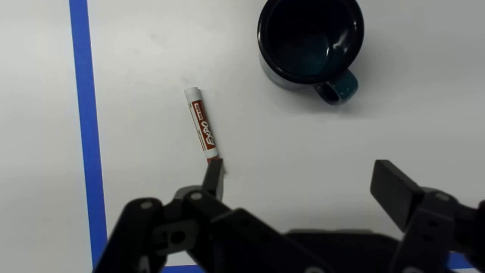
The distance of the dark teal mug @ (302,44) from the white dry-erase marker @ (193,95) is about 0.154m.
